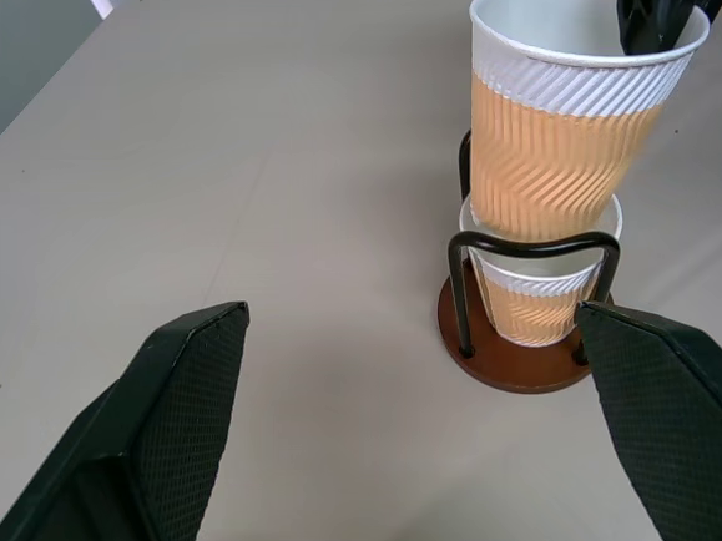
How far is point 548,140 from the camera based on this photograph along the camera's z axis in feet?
0.554

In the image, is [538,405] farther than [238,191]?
No

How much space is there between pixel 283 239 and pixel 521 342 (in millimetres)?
192

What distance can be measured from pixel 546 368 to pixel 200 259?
26.6 centimetres

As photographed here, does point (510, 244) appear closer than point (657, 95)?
No

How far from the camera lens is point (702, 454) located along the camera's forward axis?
6.6cm

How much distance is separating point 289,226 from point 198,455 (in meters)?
0.319

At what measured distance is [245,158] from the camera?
44.8cm

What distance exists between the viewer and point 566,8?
18.8cm

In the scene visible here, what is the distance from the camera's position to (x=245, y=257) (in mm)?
379

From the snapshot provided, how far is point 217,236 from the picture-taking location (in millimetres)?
399

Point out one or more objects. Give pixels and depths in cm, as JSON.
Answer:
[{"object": "cup", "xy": [536, 307], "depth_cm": 23.7}]

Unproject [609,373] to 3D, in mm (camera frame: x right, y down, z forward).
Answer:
(46, 19, 91)

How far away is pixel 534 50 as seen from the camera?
0.487ft

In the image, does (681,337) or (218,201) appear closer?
(681,337)

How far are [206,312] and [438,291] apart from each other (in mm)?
241

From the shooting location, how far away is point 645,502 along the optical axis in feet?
0.260

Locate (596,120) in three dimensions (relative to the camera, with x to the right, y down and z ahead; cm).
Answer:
(7.6, -4.8, 15.8)
